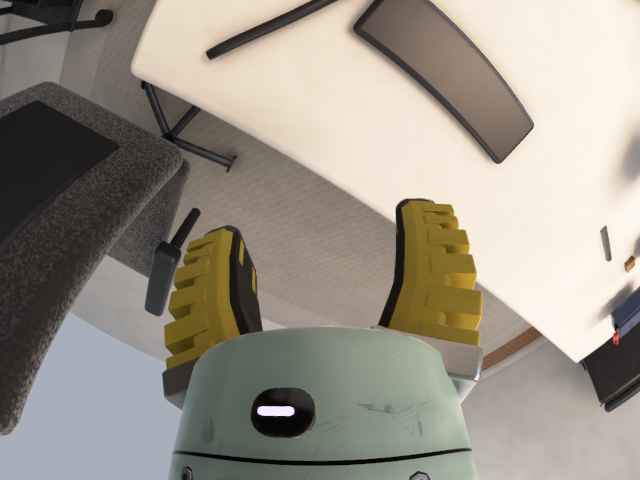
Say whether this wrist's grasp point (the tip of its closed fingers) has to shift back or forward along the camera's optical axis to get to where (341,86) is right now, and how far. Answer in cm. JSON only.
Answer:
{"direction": "forward", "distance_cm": 6.8}

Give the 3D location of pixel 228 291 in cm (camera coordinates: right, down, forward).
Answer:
(-3.0, 1.7, 8.5)

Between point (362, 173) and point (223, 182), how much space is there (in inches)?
36.51

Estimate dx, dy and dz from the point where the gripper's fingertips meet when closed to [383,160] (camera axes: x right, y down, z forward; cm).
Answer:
(5.6, -7.5, 10.8)

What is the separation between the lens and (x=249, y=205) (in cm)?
110.8

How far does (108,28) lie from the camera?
1.883 ft

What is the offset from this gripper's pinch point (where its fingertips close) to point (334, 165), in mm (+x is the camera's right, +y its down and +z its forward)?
(13, -70, 112)

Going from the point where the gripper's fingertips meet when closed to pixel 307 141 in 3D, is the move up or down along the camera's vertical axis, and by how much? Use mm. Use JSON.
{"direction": "up", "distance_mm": 88}

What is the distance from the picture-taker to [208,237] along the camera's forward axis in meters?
0.111

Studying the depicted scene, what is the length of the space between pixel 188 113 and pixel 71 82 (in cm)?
70.3

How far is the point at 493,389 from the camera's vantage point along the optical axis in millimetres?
2170

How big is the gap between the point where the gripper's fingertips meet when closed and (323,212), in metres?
1.016

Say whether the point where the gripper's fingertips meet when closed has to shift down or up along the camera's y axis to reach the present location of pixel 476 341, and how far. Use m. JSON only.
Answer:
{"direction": "down", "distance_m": 0.018}

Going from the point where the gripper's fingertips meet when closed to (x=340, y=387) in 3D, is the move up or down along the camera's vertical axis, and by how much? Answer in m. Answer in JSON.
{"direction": "down", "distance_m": 0.017}

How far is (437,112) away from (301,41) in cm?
12.4

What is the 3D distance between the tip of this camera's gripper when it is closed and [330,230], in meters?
1.070

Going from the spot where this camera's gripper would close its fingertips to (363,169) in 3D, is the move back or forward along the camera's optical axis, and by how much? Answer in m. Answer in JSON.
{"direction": "forward", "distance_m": 0.114}

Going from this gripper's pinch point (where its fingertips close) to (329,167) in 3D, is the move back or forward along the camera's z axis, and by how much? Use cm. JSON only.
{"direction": "forward", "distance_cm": 11.3}

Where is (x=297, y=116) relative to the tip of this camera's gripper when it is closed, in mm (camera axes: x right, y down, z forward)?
(-18, -105, 84)

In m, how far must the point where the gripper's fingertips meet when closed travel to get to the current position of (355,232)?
1.085
